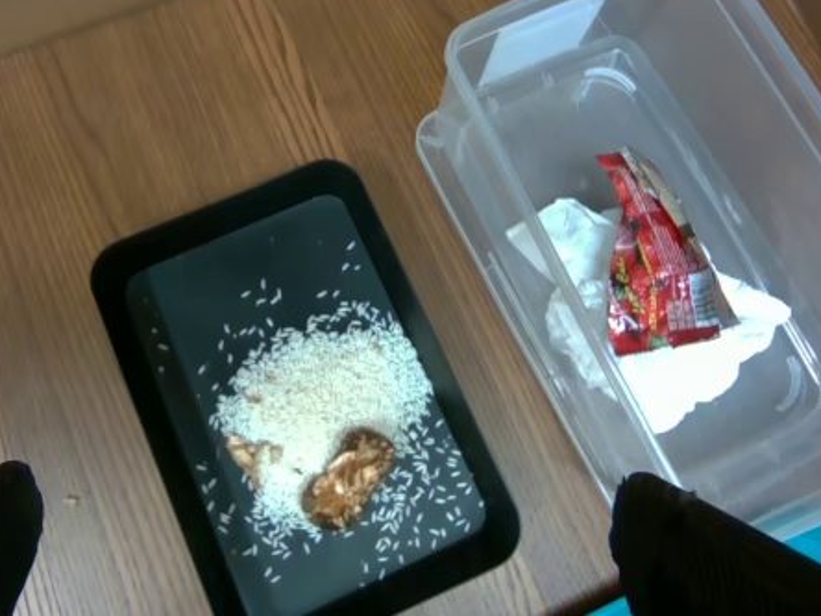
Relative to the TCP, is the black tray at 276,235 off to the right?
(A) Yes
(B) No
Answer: B
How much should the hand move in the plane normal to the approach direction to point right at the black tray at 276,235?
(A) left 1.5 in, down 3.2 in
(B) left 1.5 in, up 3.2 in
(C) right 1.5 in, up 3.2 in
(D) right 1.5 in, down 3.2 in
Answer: A
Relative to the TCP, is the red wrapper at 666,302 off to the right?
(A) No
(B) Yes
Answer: B
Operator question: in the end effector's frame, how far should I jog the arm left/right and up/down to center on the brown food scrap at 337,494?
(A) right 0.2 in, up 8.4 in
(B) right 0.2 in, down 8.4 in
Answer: B
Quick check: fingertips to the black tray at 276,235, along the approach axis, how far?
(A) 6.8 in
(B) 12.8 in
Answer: B
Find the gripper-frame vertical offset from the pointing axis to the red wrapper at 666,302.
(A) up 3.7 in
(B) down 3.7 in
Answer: B
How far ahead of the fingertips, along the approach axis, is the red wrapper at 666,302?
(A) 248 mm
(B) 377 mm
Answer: A
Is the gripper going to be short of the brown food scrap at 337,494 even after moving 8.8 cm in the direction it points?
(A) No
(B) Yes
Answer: B
